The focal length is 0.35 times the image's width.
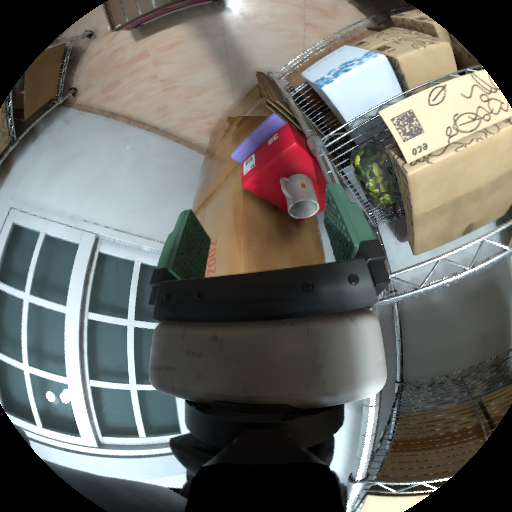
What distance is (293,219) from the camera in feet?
2.086

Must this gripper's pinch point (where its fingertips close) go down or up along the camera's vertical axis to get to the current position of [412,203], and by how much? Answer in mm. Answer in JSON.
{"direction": "up", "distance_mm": 48}

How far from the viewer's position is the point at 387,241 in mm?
583

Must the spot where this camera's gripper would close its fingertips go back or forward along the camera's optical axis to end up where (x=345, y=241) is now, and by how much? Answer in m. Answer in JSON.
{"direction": "back", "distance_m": 0.041}

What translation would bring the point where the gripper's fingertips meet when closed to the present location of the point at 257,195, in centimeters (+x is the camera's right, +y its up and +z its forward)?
(0.1, 15.7, 40.5)

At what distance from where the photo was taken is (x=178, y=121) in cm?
94.6

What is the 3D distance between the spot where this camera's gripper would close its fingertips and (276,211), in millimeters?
466

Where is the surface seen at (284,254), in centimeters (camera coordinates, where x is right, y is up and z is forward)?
(8.5, 0.4, 52.5)

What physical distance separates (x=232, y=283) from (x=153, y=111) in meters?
1.459

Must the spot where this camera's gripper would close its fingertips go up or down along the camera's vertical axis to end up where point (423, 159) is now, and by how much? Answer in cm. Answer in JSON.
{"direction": "up", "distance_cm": 8.4}

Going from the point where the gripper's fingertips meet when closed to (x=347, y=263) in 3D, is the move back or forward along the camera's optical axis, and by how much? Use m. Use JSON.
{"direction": "back", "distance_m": 0.065}

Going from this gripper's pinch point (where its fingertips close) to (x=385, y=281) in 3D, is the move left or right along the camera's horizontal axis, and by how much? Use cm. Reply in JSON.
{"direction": "right", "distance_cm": 5.1}

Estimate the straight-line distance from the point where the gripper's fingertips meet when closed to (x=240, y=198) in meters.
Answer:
0.390

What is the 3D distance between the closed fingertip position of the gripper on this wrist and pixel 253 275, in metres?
0.069

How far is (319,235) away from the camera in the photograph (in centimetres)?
75.5

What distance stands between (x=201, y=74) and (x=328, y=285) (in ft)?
4.313

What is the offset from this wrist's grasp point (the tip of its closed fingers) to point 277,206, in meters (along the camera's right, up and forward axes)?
(0.067, 0.130, 0.434)

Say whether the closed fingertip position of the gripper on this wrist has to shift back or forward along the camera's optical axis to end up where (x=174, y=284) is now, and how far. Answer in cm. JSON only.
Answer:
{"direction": "back", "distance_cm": 5.1}

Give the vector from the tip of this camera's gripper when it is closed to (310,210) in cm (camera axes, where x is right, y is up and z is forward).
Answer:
(14.3, 9.1, 32.5)

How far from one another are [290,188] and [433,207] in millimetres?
329
